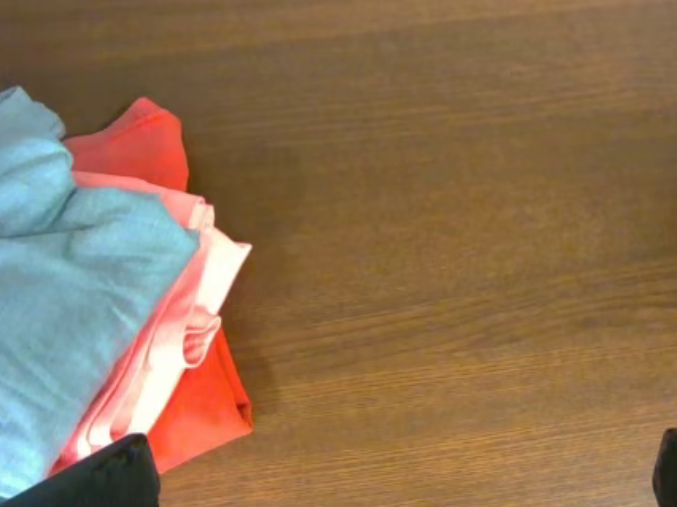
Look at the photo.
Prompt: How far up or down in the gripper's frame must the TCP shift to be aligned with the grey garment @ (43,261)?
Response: Move the gripper 2.5 cm down.

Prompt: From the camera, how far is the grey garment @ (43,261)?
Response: I'd say 23.7 cm.

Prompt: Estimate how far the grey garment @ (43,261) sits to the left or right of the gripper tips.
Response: Roughly 16.9 cm to the left.

